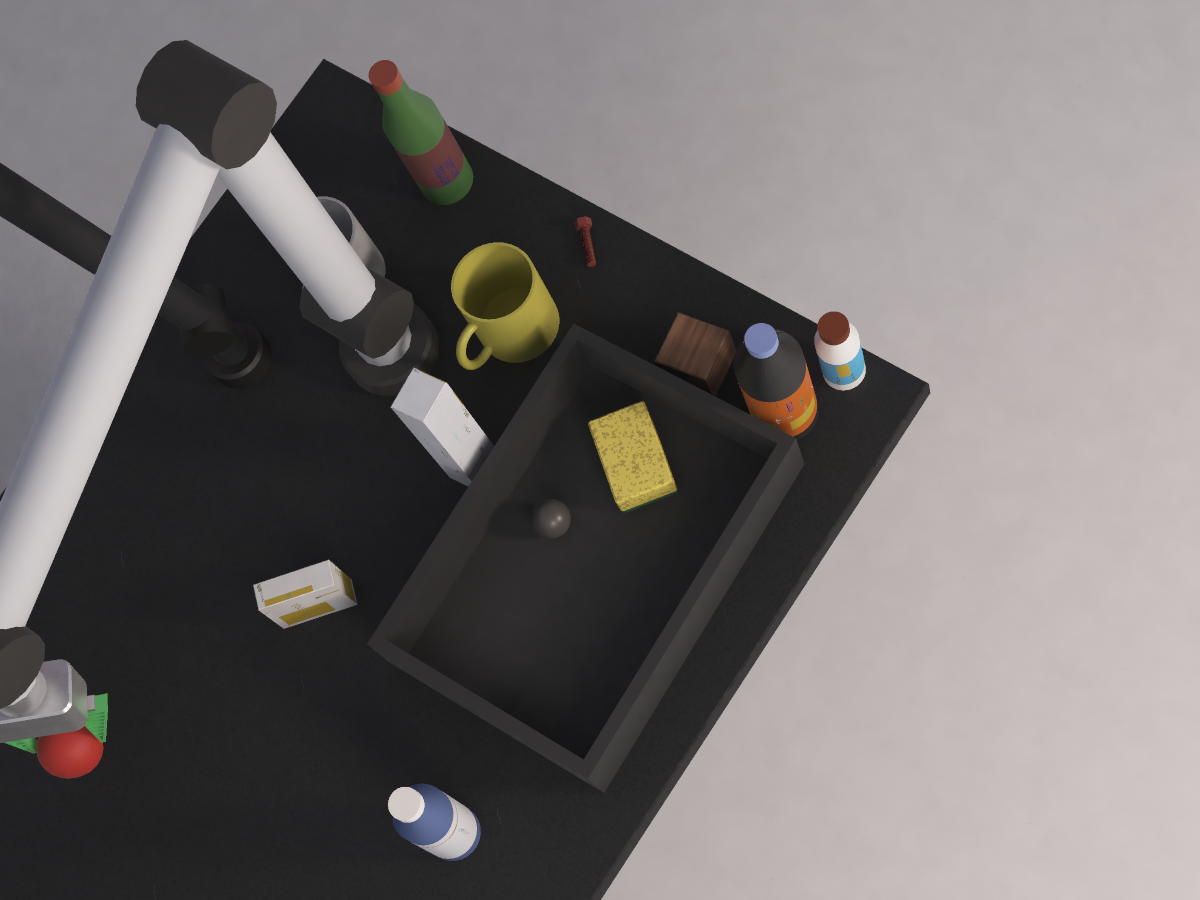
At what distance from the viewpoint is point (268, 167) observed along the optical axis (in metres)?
1.73

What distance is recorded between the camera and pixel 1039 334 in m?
2.76

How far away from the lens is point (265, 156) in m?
1.72

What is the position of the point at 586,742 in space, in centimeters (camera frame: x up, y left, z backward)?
(-28.3, 1.3, -196.1)

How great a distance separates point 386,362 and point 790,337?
0.44 meters

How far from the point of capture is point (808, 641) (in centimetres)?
268.3

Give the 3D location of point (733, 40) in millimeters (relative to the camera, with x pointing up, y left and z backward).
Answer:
(609, -199, -3012)

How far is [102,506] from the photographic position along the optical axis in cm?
215.8

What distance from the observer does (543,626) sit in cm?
201.0

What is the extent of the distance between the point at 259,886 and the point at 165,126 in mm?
768

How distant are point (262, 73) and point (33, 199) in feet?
4.67

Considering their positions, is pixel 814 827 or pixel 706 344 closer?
pixel 706 344

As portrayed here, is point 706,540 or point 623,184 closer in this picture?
point 706,540

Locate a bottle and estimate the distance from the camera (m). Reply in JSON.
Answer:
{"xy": [776, 380], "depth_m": 1.891}

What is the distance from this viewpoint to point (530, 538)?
80.46 inches

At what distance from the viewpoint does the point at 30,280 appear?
122.94 inches

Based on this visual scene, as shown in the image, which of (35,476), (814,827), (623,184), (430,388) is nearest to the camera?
(35,476)

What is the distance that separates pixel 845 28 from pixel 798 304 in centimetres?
44.4

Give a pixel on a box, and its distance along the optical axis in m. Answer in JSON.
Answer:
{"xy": [305, 594], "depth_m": 1.996}
